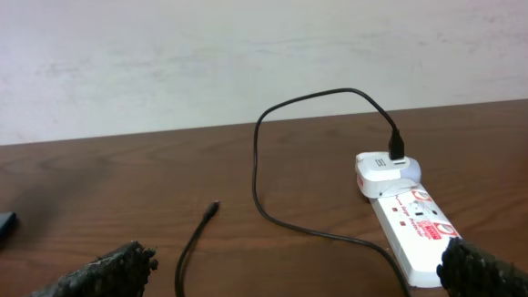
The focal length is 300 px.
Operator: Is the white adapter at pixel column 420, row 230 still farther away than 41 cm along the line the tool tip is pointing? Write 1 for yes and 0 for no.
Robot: 0
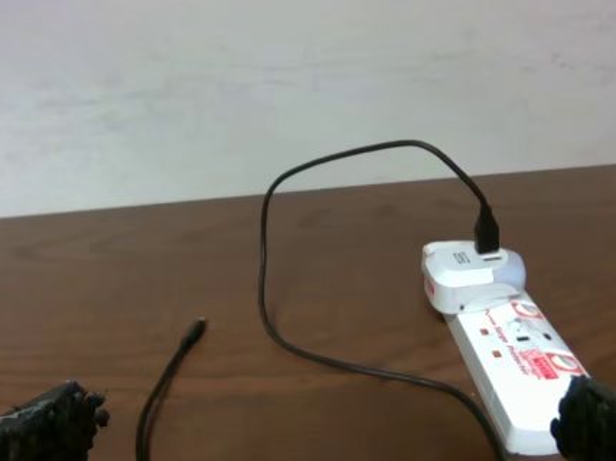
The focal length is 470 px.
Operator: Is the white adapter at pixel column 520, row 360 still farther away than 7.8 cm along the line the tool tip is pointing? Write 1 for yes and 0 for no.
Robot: 1
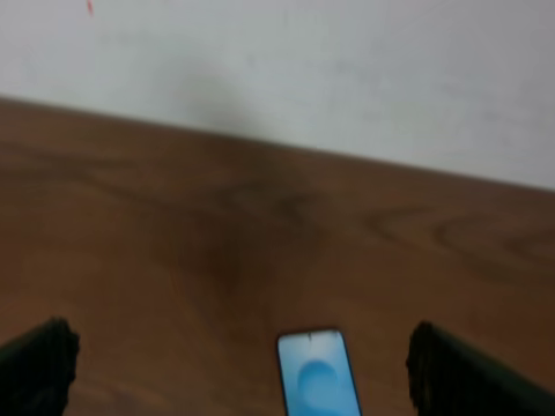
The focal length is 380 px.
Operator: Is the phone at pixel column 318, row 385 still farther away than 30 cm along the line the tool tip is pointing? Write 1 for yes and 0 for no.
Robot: 0
